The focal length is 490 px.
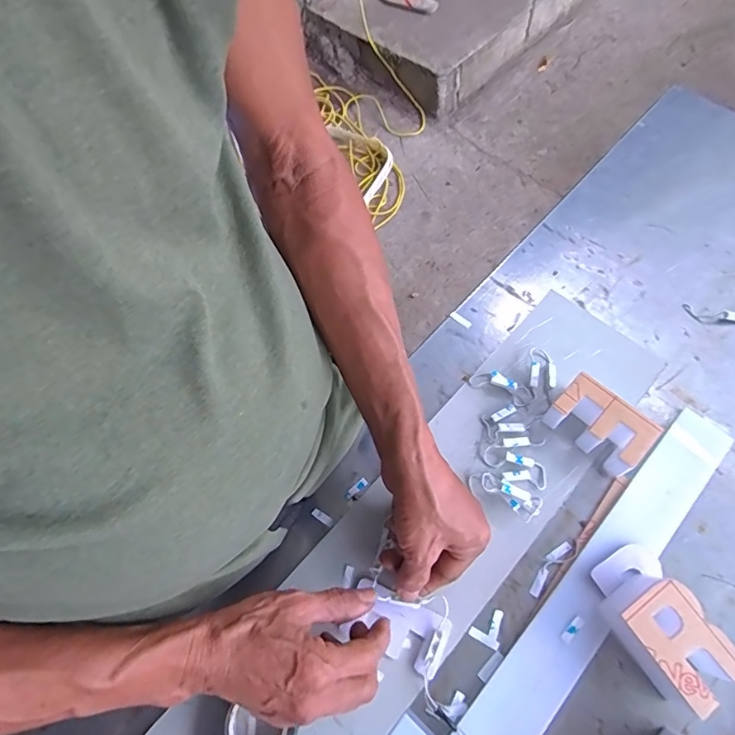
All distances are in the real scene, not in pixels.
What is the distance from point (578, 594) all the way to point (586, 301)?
297 millimetres

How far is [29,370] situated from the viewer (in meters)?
0.211

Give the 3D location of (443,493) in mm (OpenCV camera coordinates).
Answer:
(55, 92, 360)

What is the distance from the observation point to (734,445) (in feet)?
1.534

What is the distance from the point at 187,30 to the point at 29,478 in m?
0.203

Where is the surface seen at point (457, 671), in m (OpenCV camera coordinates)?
(0.073, 0.247, 0.401)

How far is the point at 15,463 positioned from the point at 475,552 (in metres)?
0.305

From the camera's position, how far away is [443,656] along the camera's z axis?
400 mm

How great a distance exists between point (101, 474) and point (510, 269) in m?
0.469

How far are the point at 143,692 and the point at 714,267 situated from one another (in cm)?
65.5

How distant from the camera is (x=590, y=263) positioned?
558 millimetres

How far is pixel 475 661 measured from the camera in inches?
15.82

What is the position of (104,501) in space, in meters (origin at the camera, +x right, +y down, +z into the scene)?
(-0.125, 0.064, 0.236)

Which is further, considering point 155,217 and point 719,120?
point 719,120

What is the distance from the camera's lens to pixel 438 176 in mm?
1658

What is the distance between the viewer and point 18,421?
0.217 meters

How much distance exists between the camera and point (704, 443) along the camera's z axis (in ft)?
1.523

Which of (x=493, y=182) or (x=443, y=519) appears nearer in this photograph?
(x=443, y=519)

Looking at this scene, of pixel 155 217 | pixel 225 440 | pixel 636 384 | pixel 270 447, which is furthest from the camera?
pixel 636 384

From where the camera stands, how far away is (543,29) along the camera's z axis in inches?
74.27

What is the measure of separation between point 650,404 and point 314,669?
39.1 cm

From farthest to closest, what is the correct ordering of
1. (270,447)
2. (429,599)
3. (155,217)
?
(429,599) → (270,447) → (155,217)
